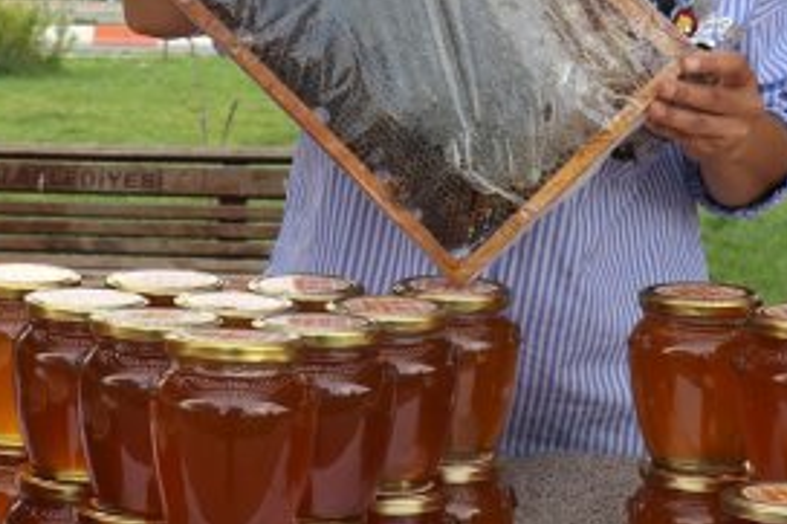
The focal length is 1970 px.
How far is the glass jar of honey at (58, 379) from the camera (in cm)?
200.6
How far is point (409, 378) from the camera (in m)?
2.057
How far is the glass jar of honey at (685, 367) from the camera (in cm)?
223.0
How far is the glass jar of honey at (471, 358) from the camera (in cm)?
225.8
